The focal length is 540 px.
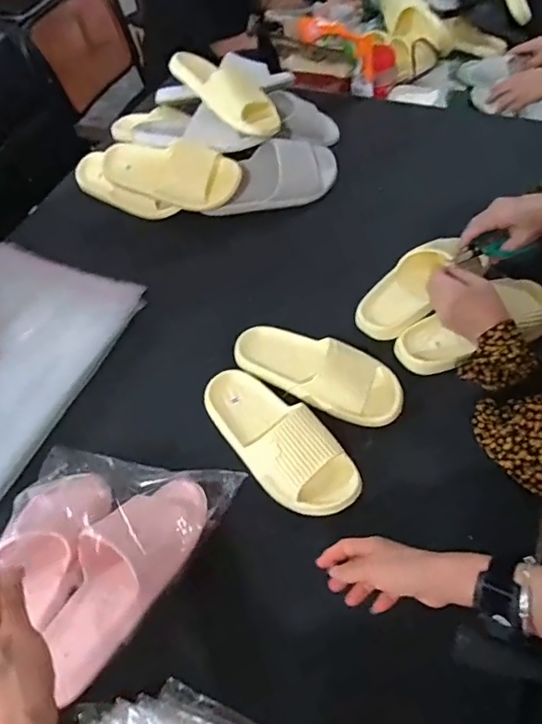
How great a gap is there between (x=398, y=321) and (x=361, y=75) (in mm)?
721

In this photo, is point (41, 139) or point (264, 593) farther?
point (41, 139)

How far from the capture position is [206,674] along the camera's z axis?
1.845ft

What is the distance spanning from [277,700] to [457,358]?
47.7 cm

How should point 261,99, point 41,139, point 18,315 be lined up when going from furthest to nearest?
point 41,139
point 261,99
point 18,315

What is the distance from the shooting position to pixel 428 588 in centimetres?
47.9

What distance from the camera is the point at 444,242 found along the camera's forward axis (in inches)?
32.68

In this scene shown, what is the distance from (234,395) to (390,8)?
1.34 metres

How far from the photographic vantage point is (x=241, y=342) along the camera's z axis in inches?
30.25

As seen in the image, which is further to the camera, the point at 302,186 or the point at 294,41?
the point at 294,41

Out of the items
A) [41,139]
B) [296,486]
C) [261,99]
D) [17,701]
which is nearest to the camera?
[17,701]

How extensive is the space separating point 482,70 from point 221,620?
1430 mm

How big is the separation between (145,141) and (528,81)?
2.855ft

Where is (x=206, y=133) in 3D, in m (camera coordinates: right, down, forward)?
(-0.114, -0.403, 0.948)

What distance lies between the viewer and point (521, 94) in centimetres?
123.6

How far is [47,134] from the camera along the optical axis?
1323 millimetres

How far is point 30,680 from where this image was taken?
1.139 feet

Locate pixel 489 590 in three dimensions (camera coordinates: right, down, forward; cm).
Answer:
(17.6, 18.3, 43.0)

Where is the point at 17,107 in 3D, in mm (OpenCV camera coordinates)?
(-592, -592, 1250)

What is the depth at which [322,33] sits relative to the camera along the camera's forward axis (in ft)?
3.81

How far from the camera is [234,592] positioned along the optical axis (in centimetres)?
58.5

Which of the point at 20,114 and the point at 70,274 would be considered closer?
the point at 70,274

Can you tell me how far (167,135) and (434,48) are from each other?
2.969 feet
